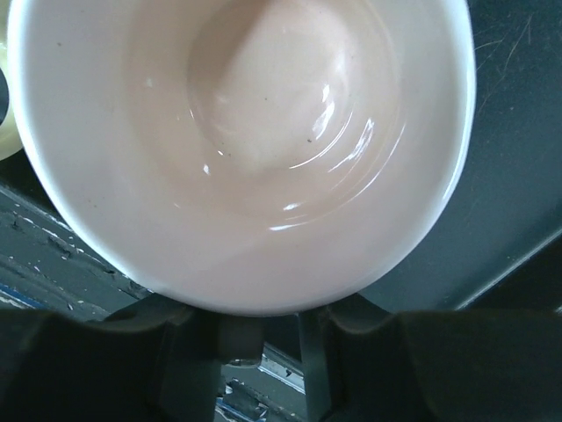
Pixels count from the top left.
> What is the distance between the camera and the handle in centimetres?
12.2
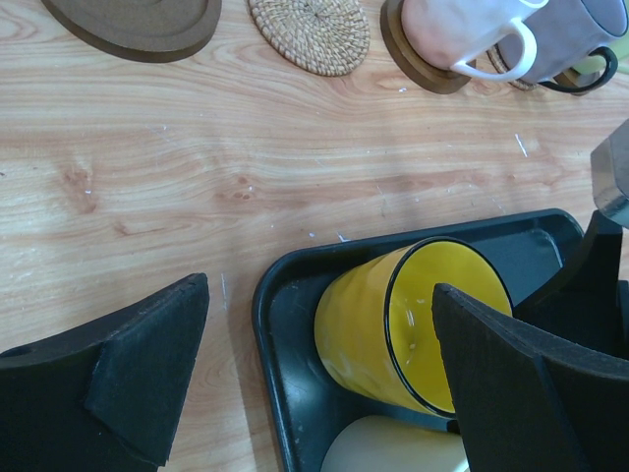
> What is the distance between the camera and the black tray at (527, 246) in centimetres?
36.5
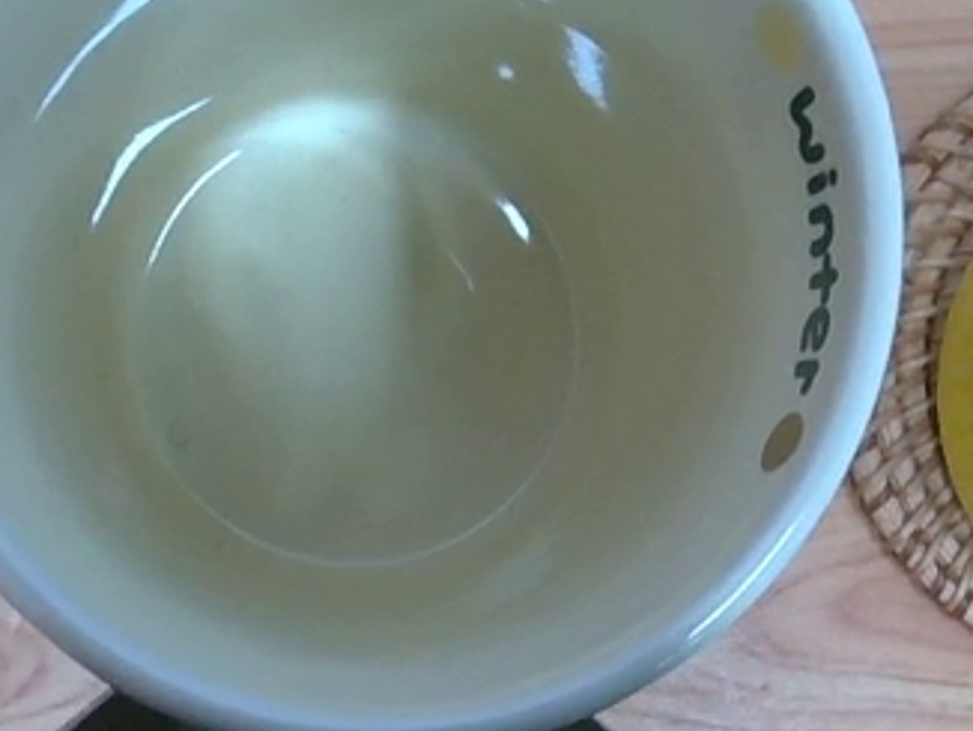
> What is the distance between the camera and the round cream ceramic mug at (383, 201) in centimetres?
14.3
